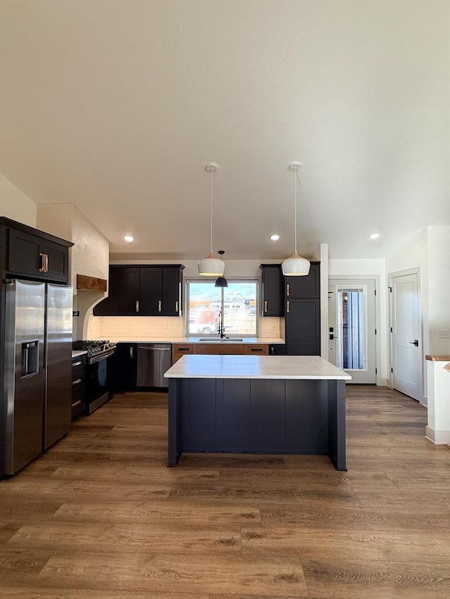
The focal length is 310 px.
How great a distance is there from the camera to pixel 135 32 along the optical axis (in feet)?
6.99

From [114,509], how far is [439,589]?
6.60 feet

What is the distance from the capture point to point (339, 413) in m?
2.78

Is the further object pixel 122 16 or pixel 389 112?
pixel 389 112

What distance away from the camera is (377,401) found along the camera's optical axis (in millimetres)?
4784

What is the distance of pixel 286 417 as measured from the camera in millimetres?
3100

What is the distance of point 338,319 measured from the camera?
585cm

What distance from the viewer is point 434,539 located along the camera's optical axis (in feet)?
6.36

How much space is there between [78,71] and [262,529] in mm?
3575

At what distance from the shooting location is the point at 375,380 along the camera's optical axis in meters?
5.76

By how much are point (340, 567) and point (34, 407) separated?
9.02 feet

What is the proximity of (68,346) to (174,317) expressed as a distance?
2.67 meters

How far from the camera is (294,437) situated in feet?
10.1

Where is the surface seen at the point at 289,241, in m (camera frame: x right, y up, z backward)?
(1.07, 0.98, -5.14)

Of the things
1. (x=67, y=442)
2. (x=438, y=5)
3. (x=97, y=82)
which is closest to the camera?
(x=438, y=5)

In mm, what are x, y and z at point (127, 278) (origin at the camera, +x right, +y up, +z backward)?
(-1811, 392, -5678)

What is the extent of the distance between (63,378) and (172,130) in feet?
9.33

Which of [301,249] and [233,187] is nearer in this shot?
[233,187]

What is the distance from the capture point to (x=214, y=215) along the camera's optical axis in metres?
4.36

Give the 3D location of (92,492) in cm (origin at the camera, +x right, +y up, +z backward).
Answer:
(-105, -153, -243)

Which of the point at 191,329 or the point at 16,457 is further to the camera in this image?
the point at 191,329

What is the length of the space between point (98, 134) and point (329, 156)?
2.32 meters

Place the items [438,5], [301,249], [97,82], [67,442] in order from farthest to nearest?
[301,249] → [67,442] → [97,82] → [438,5]
